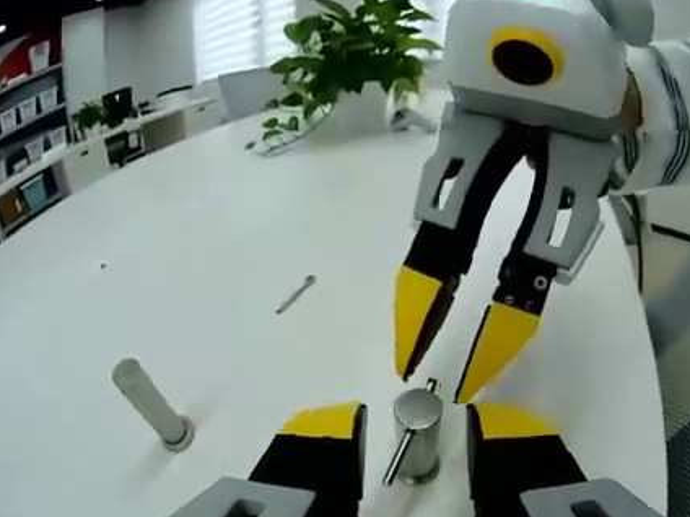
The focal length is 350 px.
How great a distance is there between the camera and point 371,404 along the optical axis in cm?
20.1

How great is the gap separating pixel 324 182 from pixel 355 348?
0.34m

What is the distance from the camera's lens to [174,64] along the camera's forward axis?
3744 millimetres

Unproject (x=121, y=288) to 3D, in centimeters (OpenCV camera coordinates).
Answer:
(-25.8, 3.3, 33.3)

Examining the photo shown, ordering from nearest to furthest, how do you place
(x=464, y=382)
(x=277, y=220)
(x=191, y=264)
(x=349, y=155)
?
1. (x=464, y=382)
2. (x=191, y=264)
3. (x=277, y=220)
4. (x=349, y=155)

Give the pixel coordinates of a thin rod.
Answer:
[397, 454]

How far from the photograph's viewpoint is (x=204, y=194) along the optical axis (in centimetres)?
54.5

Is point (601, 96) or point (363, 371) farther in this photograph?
point (363, 371)

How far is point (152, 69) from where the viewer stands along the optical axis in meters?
4.05

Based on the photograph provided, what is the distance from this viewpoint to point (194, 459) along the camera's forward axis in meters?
0.17

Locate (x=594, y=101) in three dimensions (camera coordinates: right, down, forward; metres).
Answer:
(0.087, -0.058, 0.091)

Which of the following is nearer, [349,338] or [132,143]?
[349,338]

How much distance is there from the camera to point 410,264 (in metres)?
0.15

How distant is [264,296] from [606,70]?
29.1 centimetres

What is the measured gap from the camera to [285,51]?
277.2 cm

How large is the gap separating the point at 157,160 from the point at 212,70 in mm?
3388

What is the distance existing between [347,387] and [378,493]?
0.248 feet

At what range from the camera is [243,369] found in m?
0.23
